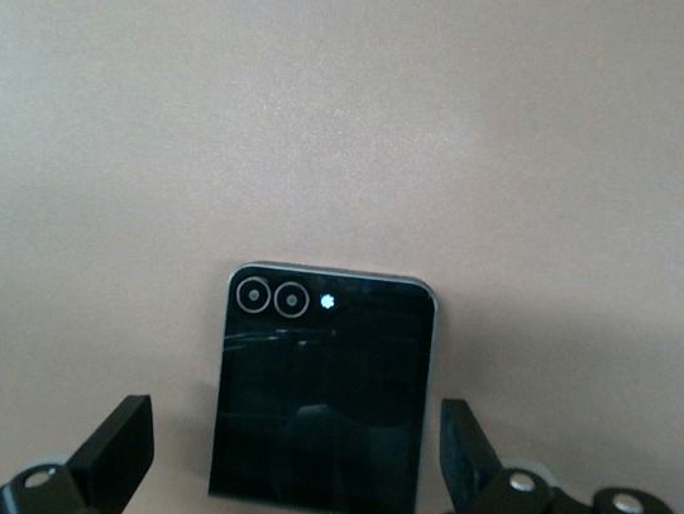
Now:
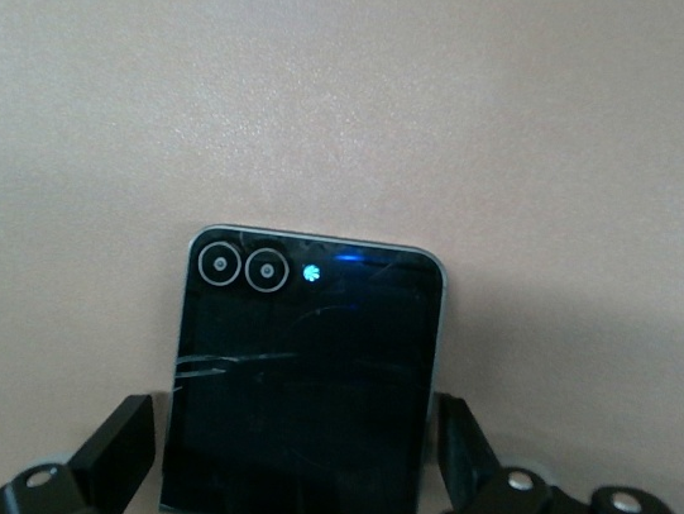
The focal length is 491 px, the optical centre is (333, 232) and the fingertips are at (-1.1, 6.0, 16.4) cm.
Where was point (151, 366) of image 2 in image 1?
[195, 378]
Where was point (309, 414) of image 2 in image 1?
[327, 415]
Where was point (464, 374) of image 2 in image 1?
[462, 375]
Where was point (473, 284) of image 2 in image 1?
[464, 306]
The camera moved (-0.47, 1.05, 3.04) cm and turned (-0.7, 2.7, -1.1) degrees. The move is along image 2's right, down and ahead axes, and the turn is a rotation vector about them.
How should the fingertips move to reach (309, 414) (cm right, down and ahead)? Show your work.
In image 1: (327, 415)
Lens distortion: small
Corrected for the turn = (327, 415) rotated by (0.7, -2.7, 1.1) degrees = (300, 408)
Parallax in x = 300 − 309 = -9 px, too small to triangulate
Estimated depth ≈ 13.9 cm
Right of the camera = (x − centre x) × depth ÷ focal length = (309 − 333) × 13.9 ÷ 491 = -0.7 cm
Down from the camera = (y − centre y) × depth ÷ focal length = (414 − 232) × 13.9 ÷ 491 = 5.2 cm
Offset = (right, down, depth) − fingertips = (-0.7, 5.2, 13.9) − (-1.1, 6.0, 16.4) = (0.4, -0.8, -2.5) cm
Between the fingers? maybe
